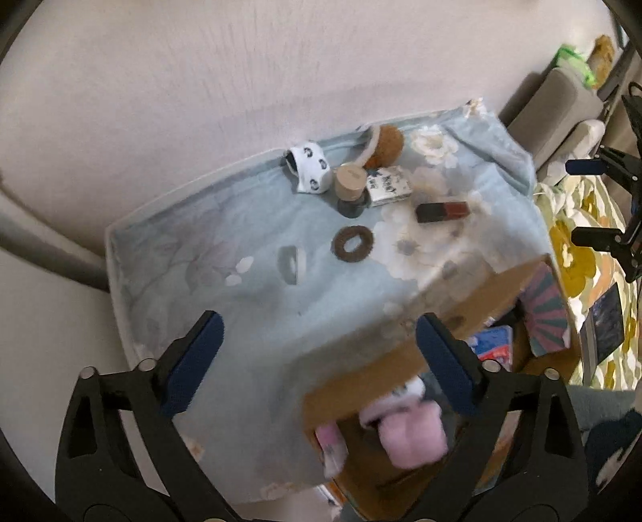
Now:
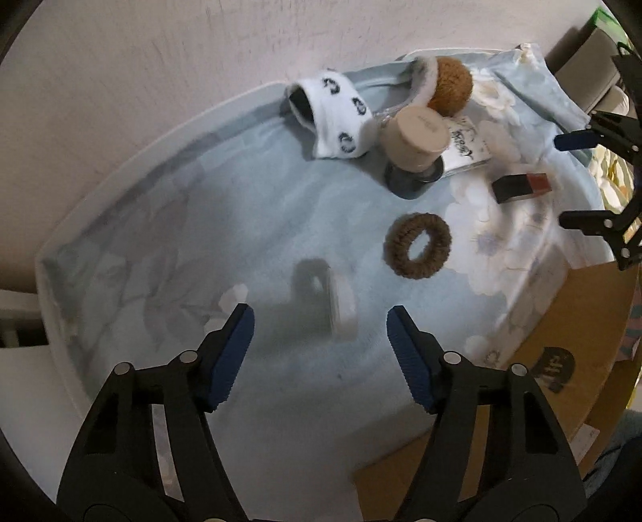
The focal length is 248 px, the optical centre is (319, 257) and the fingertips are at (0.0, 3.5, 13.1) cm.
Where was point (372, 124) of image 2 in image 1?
[329, 174]
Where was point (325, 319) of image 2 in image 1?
[293, 279]
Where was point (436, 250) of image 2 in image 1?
[363, 246]
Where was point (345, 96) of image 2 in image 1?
[315, 158]
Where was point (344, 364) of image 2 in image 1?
[303, 307]
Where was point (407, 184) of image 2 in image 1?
[347, 208]
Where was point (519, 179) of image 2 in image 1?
[436, 206]
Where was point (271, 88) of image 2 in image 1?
[276, 151]
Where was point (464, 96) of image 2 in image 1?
[395, 153]
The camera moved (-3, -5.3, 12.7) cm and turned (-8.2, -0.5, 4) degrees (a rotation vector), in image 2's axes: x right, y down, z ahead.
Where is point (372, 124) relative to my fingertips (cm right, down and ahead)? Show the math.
Match in image 1: (329, 174)
Lens distortion: too large to triangulate
Depth ≈ 15.5 cm
Right of the camera ≈ 3.7 cm
Down from the camera ≈ -9.4 cm
From the fingertips = (right, down, depth) - fingertips = (3.7, -9.4, 15.5) - (0.0, 3.5, 13.1) = (3.7, -12.9, 2.4) cm
Would closing now pinch that exact spot? no
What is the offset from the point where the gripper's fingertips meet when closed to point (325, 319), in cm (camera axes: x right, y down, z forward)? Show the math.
Match in image 1: (293, 279)
Lens distortion: small
With the camera's turn undone = (293, 279) rotated by (8.2, 0.5, -4) degrees = (296, 245)
Disparity in y = 245 - 319 = -74 px
Pixels from centre = 245 - 257 = -12 px
Depth = (focal length × move down - pixels from centre × move ahead) / disparity = (248 × (-5.3) - (-12) × 12.7) / (-74) = (-1314.4 - (-152.4)) / (-74) = -1162 / (-74) = 15.7 cm
Right of the camera = (x - centre x) × depth / focal length = (325 - 319) × 15.7 / 248 = 0.4 cm
Down from the camera = (y - centre y) × depth / focal length = (319 - 257) × 15.7 / 248 = 3.9 cm
From the fingertips = (right, down, depth) - fingertips = (0.4, 3.9, 15.7) - (0.0, 3.5, 13.1) = (0.4, 0.4, 2.6) cm
Would closing now pinch that exact spot? no
